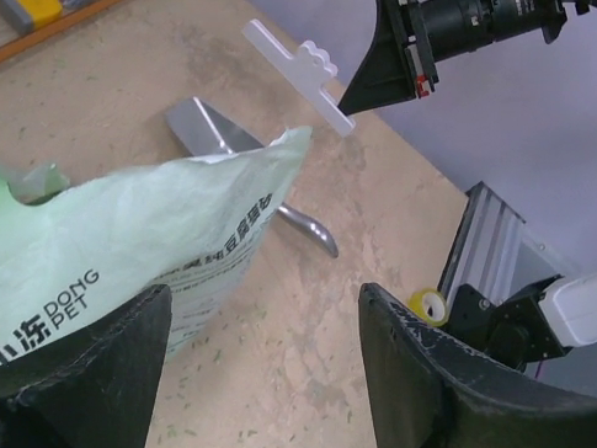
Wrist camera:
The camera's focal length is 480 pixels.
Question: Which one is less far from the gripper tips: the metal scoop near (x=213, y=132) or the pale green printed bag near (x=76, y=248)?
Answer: Go with the pale green printed bag.

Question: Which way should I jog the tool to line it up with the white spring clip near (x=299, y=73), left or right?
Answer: Right, no doubt.

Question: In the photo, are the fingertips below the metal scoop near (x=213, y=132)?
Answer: Yes.

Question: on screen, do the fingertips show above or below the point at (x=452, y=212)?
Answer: In the camera image, the fingertips are below the point at (x=452, y=212).

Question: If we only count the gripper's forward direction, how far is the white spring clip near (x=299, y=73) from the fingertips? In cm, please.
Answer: The white spring clip near (x=299, y=73): 34.2 cm.

